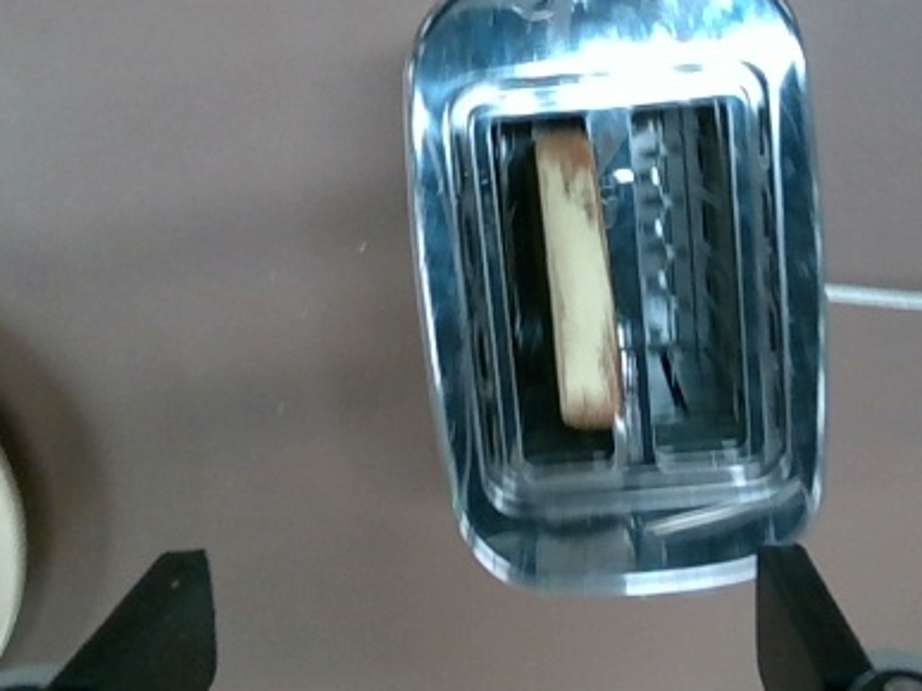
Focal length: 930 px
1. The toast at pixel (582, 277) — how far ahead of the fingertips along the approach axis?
approx. 15.8 cm
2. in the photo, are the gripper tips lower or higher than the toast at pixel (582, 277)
lower
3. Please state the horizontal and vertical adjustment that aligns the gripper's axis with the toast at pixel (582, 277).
2.5 cm to the right and 2.5 cm up
